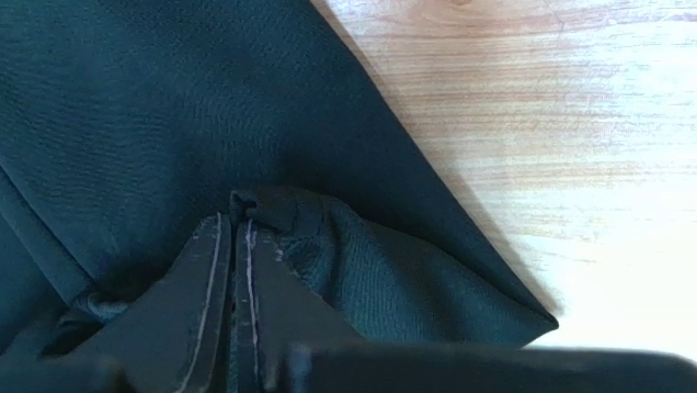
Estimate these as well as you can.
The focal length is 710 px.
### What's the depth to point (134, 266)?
The depth of point (134, 266) is 21.5 centimeters.

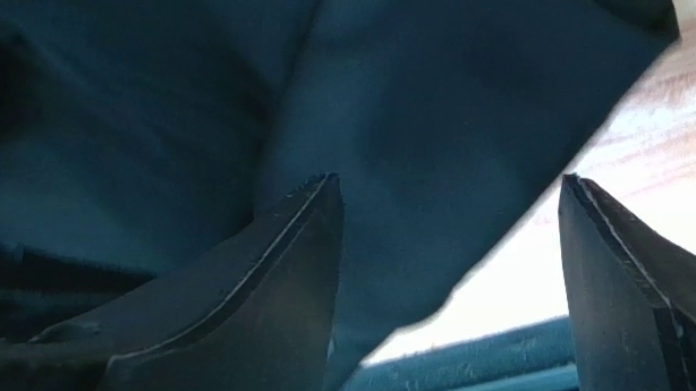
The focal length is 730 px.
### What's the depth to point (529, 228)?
The depth of point (529, 228) is 20.4 centimeters.

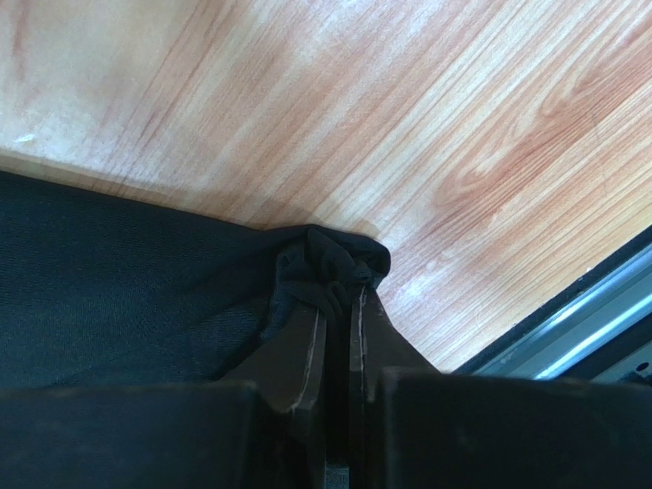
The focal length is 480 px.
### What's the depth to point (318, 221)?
The depth of point (318, 221) is 14.1 centimeters.

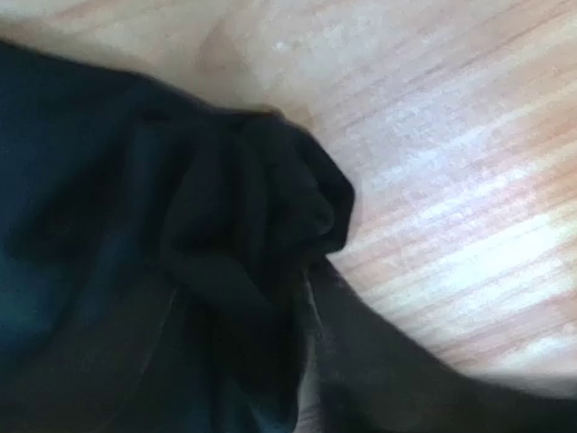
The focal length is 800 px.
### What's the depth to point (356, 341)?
The depth of point (356, 341) is 9.4 centimeters.

